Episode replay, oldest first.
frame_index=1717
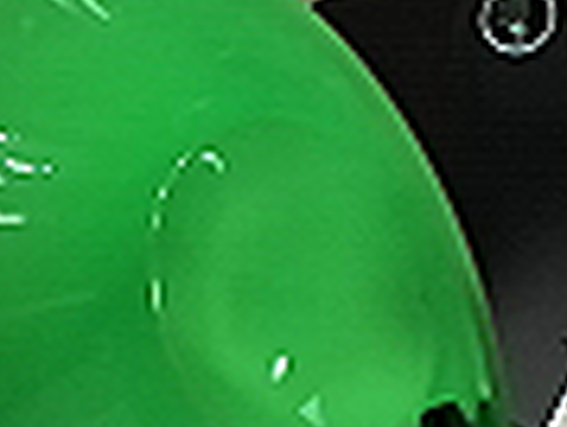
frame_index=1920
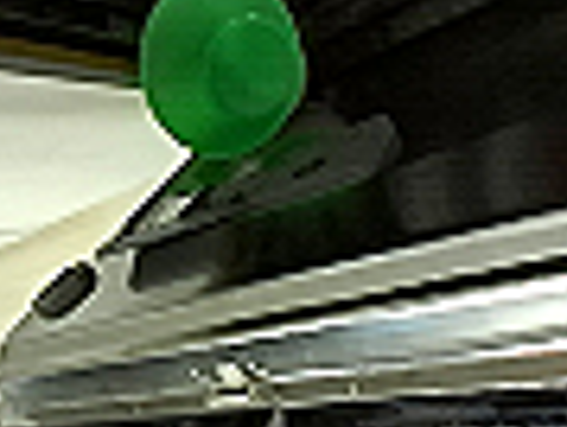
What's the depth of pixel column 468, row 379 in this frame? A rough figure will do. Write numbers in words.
Two hundred twenty-four millimetres.

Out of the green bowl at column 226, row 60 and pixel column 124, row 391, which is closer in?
Pixel column 124, row 391.

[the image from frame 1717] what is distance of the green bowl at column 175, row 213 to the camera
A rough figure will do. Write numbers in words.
One hundred ninety-seven millimetres.

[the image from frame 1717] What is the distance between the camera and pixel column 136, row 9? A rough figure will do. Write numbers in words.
One hundred sixty-two millimetres.

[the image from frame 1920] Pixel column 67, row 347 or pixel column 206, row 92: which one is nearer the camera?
Pixel column 67, row 347.

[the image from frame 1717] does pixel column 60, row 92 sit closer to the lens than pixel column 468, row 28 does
Yes.

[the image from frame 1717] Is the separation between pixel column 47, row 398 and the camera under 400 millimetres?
Yes.

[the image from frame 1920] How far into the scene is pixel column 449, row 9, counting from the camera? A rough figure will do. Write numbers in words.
Five hundred eighty-five millimetres.

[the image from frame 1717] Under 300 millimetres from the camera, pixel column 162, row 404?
Yes.

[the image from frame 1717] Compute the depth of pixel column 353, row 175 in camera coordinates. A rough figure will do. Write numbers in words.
One hundred sixty millimetres.

